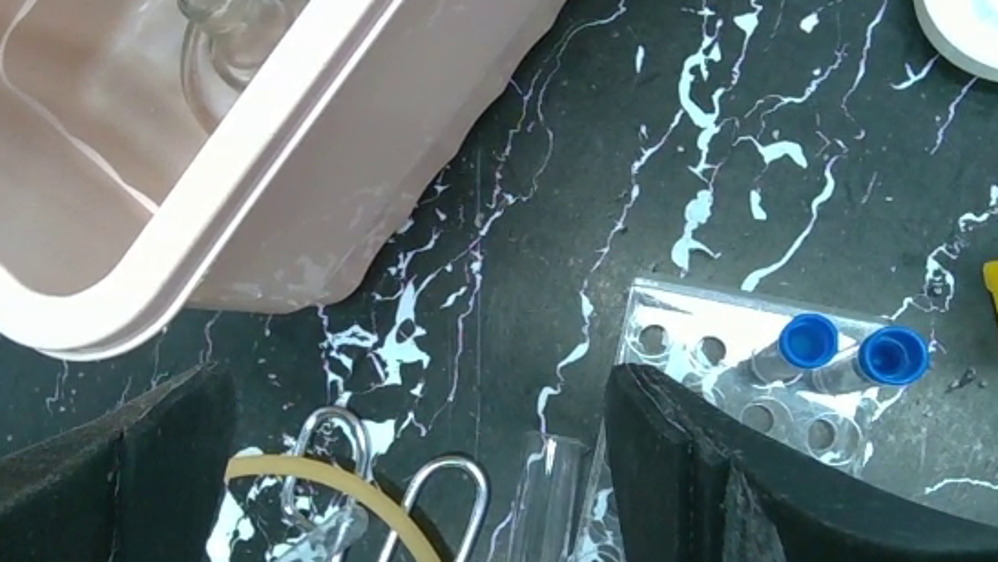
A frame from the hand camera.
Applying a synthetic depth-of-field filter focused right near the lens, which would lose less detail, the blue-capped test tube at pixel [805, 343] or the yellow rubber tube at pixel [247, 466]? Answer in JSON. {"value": "the blue-capped test tube"}
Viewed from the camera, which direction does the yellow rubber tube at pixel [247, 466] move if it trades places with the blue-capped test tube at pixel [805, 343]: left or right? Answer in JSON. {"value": "right"}
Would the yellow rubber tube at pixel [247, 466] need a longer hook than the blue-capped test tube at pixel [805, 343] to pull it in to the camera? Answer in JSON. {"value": "yes"}
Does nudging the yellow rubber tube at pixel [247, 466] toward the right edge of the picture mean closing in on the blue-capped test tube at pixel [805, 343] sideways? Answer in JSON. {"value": "yes"}
